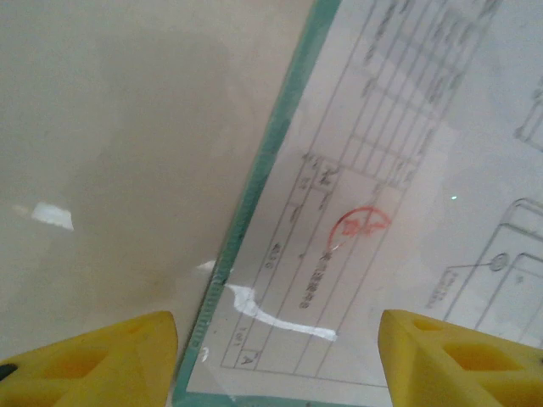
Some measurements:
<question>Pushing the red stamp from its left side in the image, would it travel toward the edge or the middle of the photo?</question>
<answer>the edge</answer>
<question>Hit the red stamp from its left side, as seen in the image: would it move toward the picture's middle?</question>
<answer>no</answer>
